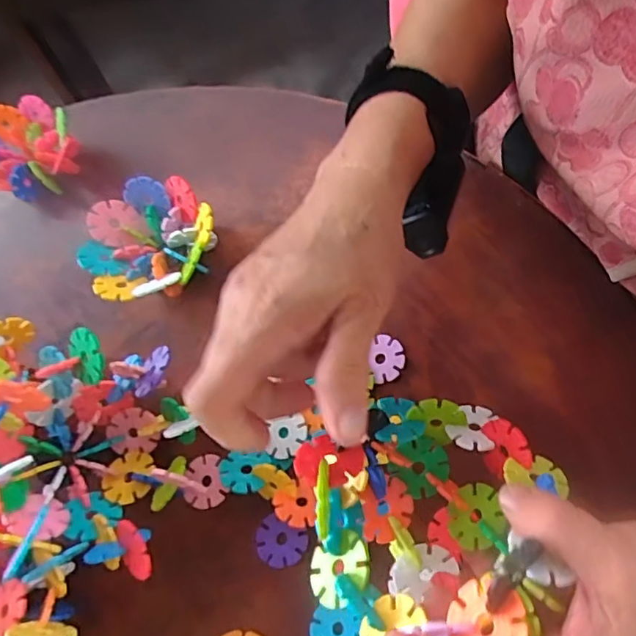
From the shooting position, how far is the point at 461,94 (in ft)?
0.909

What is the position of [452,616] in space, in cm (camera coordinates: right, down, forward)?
(5.5, 11.6, 21.1)

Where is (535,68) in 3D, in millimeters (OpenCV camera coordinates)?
(102, -116, 232)

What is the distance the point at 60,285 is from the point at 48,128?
12.5 centimetres

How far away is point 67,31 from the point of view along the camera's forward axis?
996mm

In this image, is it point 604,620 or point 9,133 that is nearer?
point 604,620

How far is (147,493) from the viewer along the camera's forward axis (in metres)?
0.375

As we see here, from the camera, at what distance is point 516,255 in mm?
353

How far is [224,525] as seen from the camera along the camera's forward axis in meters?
0.367

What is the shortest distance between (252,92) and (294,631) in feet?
1.254

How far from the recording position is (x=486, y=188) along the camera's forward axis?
374 millimetres

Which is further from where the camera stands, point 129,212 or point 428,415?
point 129,212

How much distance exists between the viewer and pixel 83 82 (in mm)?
1138

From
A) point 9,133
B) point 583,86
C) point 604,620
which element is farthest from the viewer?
point 9,133

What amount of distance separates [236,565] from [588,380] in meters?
0.244

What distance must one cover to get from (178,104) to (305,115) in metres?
0.104

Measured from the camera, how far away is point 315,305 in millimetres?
224

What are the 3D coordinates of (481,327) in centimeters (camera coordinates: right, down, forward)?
(11.2, 0.6, 34.9)

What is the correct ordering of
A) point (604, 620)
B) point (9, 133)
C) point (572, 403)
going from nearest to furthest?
point (604, 620) → point (572, 403) → point (9, 133)

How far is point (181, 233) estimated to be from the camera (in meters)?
0.406

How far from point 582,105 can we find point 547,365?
0.168 meters

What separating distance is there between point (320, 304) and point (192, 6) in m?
0.892

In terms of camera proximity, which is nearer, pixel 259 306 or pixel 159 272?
pixel 259 306
